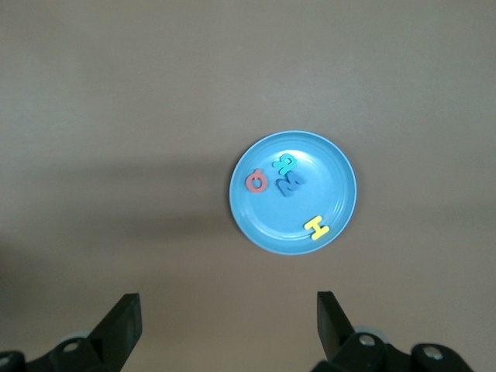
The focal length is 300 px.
Q: in the gripper frame, how should the end effector translate to align with the blue plate at pixel (293, 186)?
8.3 cm right, 2.5 cm up.

how much further forward from the jaw tips to the blue plate at pixel (293, 186)
31.7 cm.

